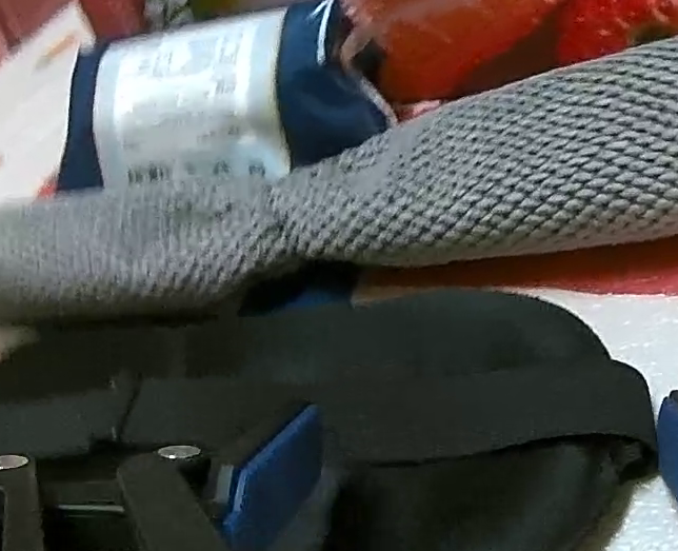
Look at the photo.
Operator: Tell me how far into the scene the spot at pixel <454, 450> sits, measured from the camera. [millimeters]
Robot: ~143mm
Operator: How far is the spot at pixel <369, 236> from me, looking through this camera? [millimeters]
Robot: ~211mm
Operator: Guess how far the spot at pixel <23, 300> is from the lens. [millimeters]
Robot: ~258mm
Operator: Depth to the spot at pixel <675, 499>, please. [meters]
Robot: ~0.132m
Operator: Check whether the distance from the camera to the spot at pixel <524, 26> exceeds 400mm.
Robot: No
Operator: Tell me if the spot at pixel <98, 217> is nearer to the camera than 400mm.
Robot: Yes
